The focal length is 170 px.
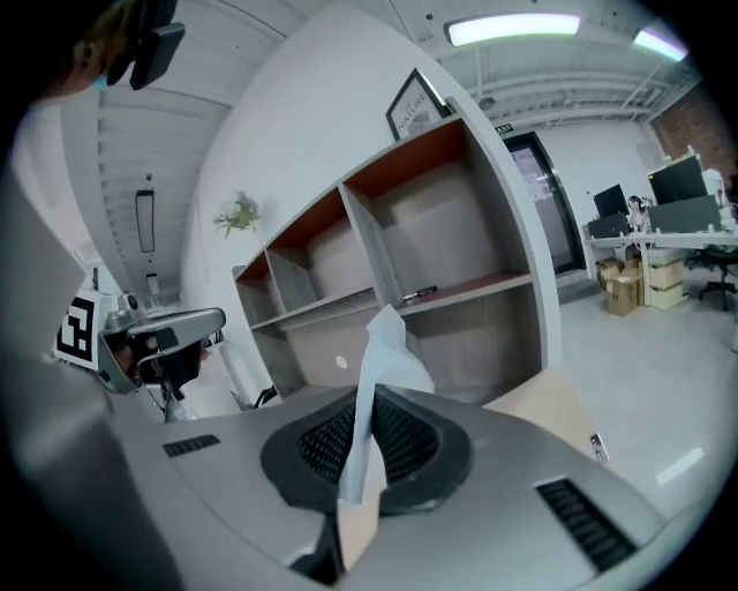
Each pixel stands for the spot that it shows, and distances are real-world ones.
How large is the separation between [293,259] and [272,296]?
27.4 centimetres

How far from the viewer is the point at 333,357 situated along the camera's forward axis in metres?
0.609

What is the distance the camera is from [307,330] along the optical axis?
0.650m

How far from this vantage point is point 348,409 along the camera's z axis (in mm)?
84

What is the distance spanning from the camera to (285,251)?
20.83 inches

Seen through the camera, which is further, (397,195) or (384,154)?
(397,195)

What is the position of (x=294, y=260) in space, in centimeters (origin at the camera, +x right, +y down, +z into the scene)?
(-25.9, -12.4, 55.5)

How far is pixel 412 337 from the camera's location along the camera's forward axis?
0.392 m

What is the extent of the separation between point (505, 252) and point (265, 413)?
0.426 m

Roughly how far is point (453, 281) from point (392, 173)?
27.5 cm

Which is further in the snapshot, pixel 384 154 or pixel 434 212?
pixel 434 212

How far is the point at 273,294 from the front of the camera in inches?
28.11

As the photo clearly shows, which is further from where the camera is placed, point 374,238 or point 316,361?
point 316,361

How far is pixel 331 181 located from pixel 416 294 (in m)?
0.423

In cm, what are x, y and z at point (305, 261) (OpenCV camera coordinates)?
(-23.3, -12.5, 58.4)

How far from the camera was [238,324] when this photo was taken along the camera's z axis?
103.8cm

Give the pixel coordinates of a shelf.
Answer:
(484, 283)

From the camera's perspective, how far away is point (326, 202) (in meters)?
0.365
